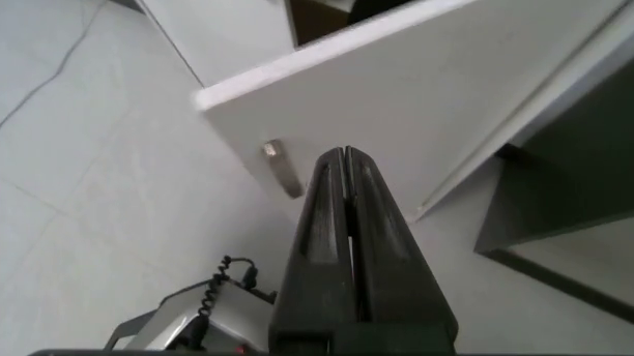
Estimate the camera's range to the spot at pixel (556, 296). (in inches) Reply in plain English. The camera is separated from the spot at pixel (556, 296) by 36.7 in.
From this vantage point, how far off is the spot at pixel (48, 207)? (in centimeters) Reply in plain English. Seen from the camera, the spot at pixel (48, 207) lies at a depth of 115.3 cm.
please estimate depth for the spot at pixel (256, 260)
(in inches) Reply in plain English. Measured from the camera, the spot at pixel (256, 260) is 41.0 in away.
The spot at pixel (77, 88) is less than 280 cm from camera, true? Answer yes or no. Yes
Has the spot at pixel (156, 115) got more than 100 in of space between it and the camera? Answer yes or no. No
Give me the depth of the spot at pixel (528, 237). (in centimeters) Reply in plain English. In this image, the depth of the spot at pixel (528, 237) is roughly 66.5 cm.
